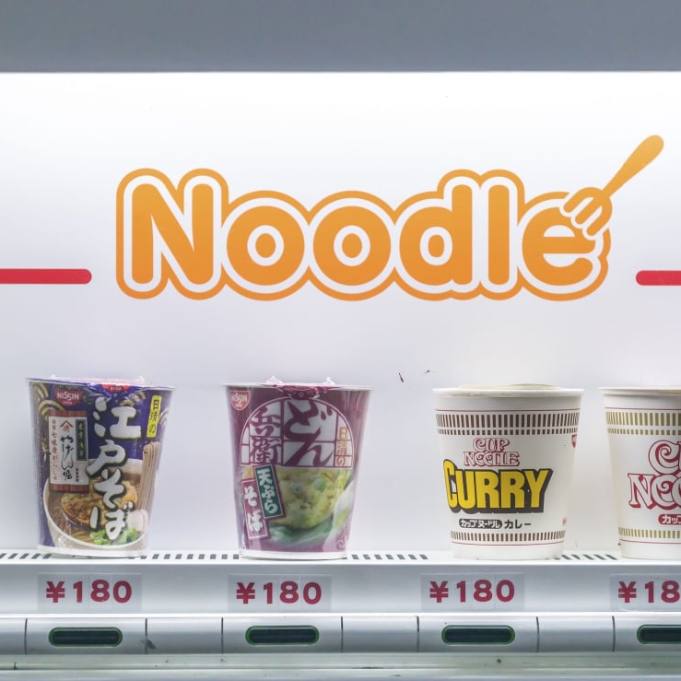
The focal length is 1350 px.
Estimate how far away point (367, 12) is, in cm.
78.3
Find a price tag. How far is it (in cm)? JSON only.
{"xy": [661, 592], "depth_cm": 80.5}
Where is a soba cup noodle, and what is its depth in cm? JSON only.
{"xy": [295, 466], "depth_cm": 82.8}
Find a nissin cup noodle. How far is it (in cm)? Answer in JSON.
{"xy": [507, 466], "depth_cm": 83.4}
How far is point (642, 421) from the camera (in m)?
0.84
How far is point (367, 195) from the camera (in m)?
0.89
